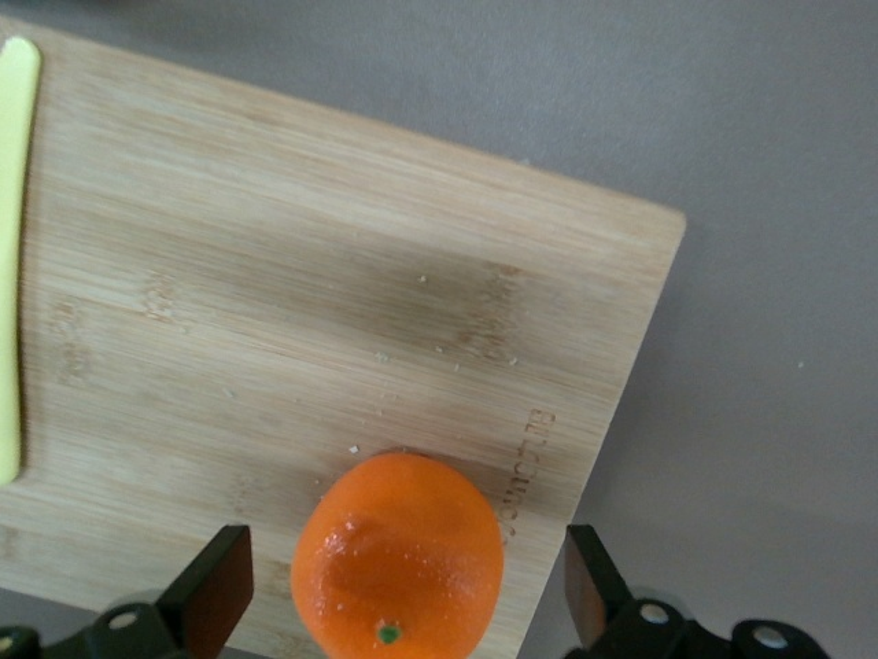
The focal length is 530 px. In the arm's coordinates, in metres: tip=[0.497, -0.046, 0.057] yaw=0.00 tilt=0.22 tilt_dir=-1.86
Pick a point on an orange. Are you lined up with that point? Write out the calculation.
Orange: at (398, 570)
Where the gripper would land: (411, 529)
Offset right in the image ≈ -0.004 m
Offset up in the image ≈ -0.010 m
Image right, in the arm's axes = (cos(yaw), sin(yaw)) = (cos(0.00), sin(0.00)) = (1.000, 0.000)
Image up, in the arm's axes = (-sin(yaw), cos(yaw)) = (0.000, 1.000)
Move = offset right * image right + offset up * image up = -0.004 * (1.000, 0.000) + (-0.010) * (0.000, 1.000) = (-0.004, -0.010) m
New position = tip + move = (0.497, -0.046) + (-0.004, -0.010) = (0.493, -0.056) m
Length of the move = sqrt((-0.004)^2 + (-0.010)^2) = 0.011 m
Lined up (within 0.02 m)? 0.011 < 0.02, so yes
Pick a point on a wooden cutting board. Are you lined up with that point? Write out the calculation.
Wooden cutting board: at (279, 288)
Where the gripper would land: (411, 529)
Offset right in the image ≈ -0.052 m
Offset up in the image ≈ 0.068 m
Image right, in the arm's axes = (cos(yaw), sin(yaw)) = (cos(0.00), sin(0.00)) = (1.000, 0.000)
Image up, in the arm's axes = (-sin(yaw), cos(yaw)) = (0.000, 1.000)
Move = offset right * image right + offset up * image up = -0.052 * (1.000, 0.000) + 0.068 * (0.000, 1.000) = (-0.052, 0.068) m
New position = tip + move = (0.497, -0.046) + (-0.052, 0.068) = (0.445, 0.022) m
Length of the move = sqrt((-0.052)^2 + 0.068^2) = 0.086 m
Lined up (within 0.02 m)? 0.086 >= 0.02, so no
